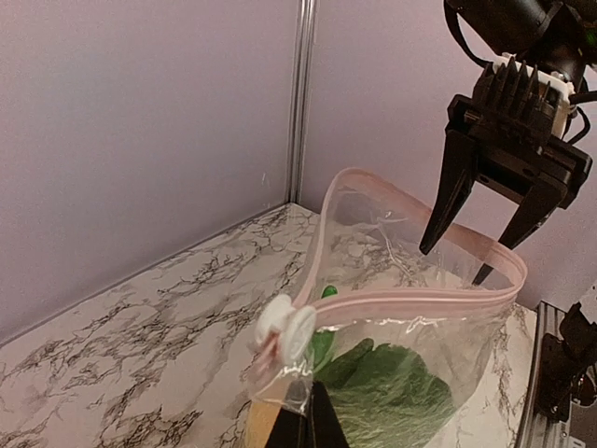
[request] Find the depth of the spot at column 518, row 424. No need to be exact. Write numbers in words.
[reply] Thirty-three centimetres
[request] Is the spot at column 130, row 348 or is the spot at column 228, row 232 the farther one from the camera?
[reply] The spot at column 228, row 232
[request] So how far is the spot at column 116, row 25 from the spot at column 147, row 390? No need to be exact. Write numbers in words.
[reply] Fifty-six centimetres
